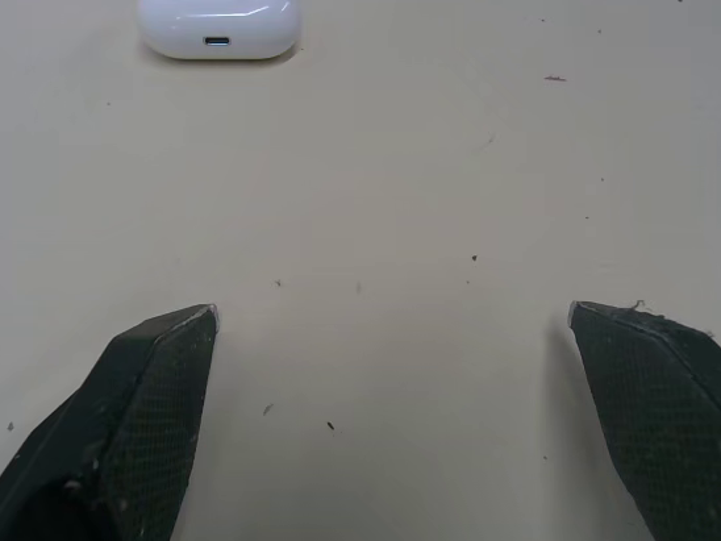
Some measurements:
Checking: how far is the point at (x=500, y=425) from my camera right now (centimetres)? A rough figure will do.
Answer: approximately 10 cm
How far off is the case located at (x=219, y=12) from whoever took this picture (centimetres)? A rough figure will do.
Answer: approximately 16 cm
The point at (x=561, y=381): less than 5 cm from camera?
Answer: no
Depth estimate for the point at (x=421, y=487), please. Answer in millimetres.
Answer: approximately 93 mm
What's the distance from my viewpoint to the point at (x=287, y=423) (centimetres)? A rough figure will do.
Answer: approximately 10 cm
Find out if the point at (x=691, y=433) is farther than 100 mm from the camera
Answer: no
